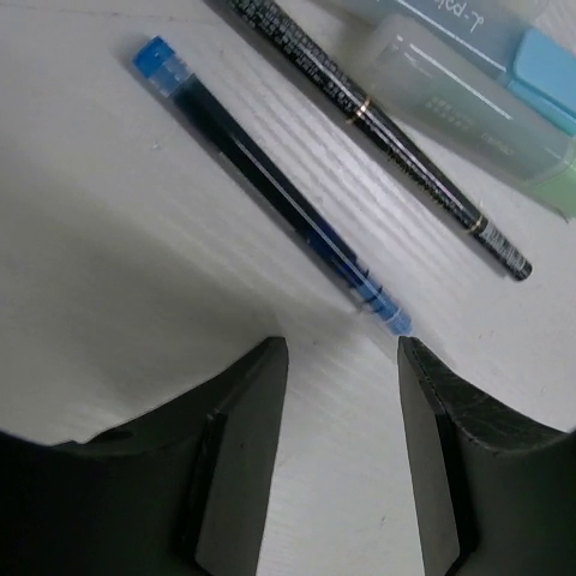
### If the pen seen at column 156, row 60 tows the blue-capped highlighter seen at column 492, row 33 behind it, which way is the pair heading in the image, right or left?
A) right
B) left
B) left

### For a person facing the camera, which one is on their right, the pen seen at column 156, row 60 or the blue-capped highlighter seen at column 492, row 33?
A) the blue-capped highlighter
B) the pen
B) the pen

